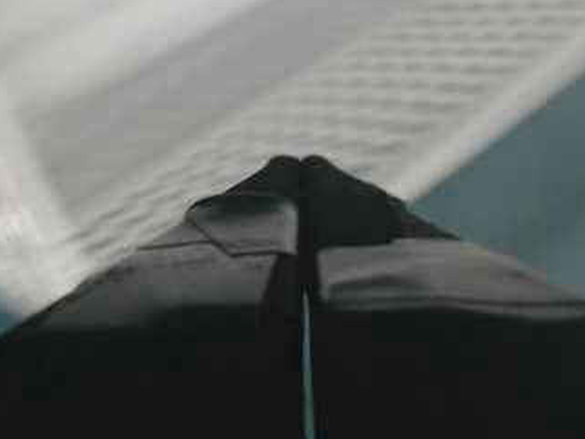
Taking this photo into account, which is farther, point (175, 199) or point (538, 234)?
point (538, 234)

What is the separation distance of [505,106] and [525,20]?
0.247ft

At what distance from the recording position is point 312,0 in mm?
479

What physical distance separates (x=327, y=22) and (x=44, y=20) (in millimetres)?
128

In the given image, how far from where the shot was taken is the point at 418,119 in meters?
0.389

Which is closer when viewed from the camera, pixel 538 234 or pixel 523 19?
pixel 523 19

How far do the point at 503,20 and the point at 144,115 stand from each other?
0.142 meters

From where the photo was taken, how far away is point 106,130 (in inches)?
16.63

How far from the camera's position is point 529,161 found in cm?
54.9

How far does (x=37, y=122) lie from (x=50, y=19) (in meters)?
0.037

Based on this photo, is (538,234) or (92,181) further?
(538,234)

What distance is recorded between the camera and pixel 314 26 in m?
0.479

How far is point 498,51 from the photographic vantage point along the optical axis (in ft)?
1.361

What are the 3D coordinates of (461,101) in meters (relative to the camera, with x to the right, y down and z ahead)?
(0.057, -0.040, 0.388)

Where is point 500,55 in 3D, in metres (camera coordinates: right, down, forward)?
(0.075, -0.059, 0.412)

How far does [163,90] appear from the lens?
1.431 ft

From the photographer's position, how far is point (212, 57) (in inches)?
17.69

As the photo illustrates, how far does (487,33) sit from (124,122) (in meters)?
0.141

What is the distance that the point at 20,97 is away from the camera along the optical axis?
1.319 ft

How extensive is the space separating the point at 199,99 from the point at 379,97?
0.072m

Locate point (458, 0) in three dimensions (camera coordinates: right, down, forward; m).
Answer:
(0.070, -0.092, 0.483)
